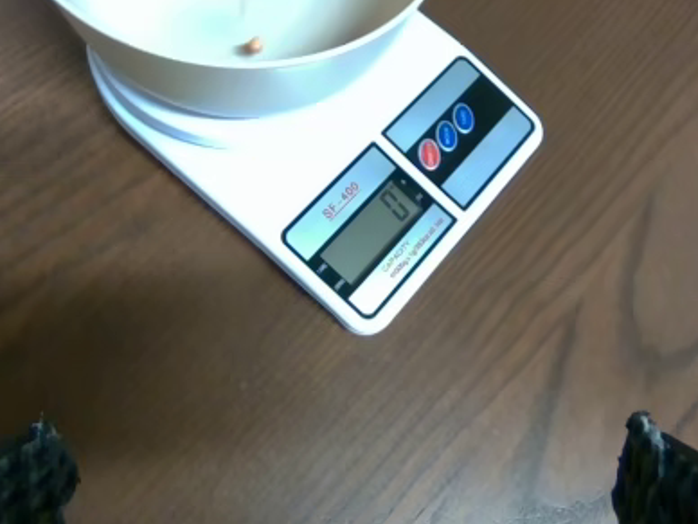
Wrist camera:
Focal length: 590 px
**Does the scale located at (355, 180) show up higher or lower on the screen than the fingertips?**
higher

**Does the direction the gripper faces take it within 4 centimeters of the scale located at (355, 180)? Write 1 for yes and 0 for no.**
1

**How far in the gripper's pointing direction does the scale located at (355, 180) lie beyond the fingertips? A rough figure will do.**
~19 centimeters

